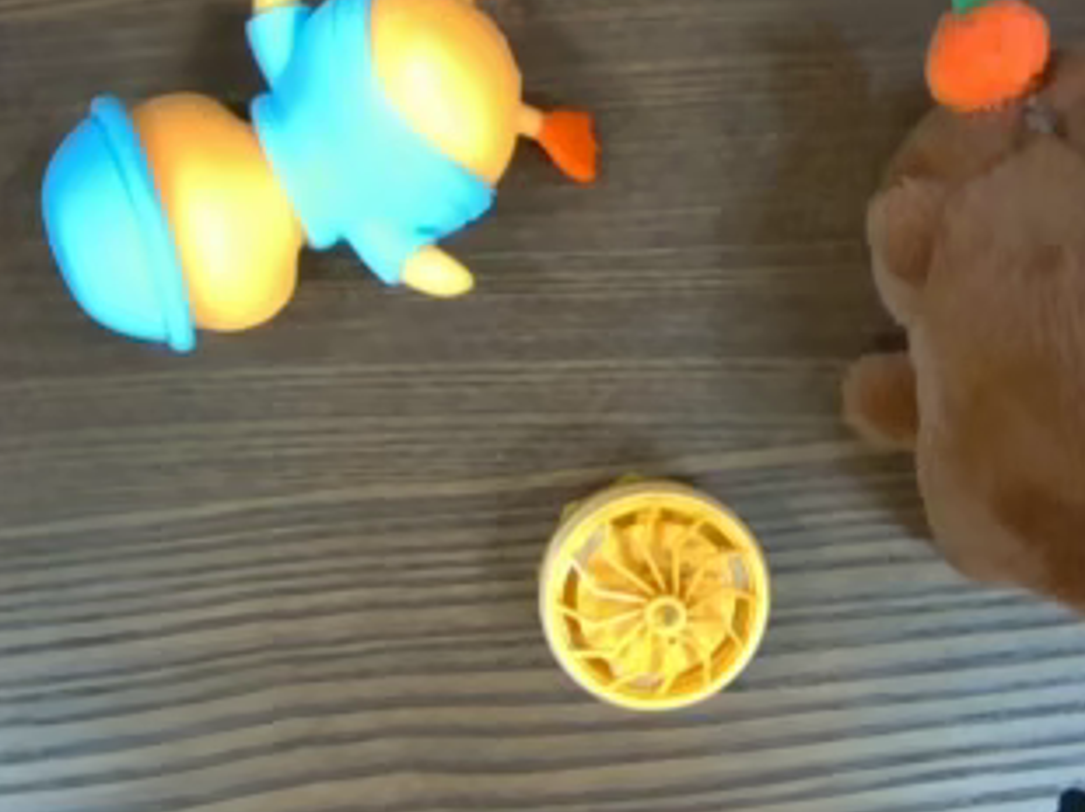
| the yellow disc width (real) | 2.0 in |
